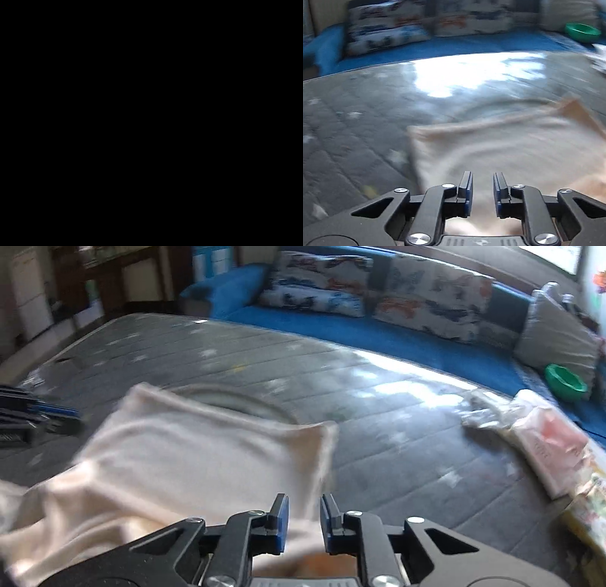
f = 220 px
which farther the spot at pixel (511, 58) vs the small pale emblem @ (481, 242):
spot at pixel (511, 58)
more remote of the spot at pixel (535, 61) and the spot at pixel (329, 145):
spot at pixel (535, 61)
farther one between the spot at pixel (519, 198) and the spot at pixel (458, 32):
spot at pixel (458, 32)
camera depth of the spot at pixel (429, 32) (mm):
1587
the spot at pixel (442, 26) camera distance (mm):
1561
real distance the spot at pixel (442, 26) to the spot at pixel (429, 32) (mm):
111
